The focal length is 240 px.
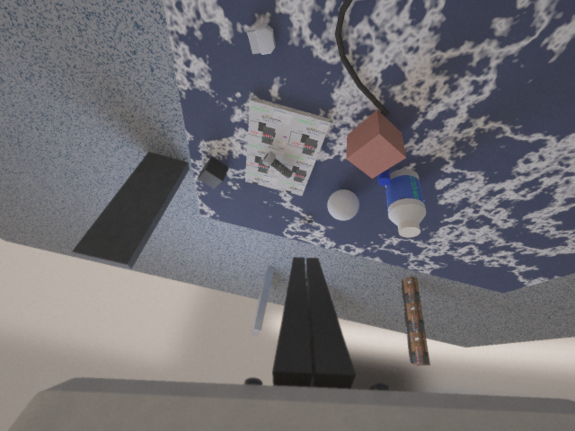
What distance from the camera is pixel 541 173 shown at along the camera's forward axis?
371 millimetres

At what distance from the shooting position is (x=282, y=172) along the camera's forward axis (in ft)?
1.391

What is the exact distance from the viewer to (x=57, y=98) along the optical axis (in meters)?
1.484

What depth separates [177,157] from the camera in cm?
173.8

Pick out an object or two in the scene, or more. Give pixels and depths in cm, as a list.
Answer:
- bottle (405, 202): 36.8 cm
- block (375, 145): 31.6 cm
- cylinder (384, 178): 38.4 cm
- book (285, 141): 39.1 cm
- plug (261, 39): 27.8 cm
- cube (213, 172): 44.7 cm

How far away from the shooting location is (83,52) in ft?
4.012

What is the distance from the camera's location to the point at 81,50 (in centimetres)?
121.7

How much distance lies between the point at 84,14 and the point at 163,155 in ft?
2.667

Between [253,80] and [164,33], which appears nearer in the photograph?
[253,80]

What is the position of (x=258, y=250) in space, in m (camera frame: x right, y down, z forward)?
(-0.342, 0.405, 2.774)

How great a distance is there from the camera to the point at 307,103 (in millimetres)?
343

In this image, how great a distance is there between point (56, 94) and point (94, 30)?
0.627m

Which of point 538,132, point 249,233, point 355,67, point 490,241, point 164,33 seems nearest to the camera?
point 355,67

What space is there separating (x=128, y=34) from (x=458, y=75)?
144.1cm

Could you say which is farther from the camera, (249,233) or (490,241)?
(249,233)

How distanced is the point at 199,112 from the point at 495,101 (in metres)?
0.417

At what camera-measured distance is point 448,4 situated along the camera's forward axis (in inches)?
9.30

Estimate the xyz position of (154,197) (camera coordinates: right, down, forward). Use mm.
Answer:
(-861, -114, 1537)
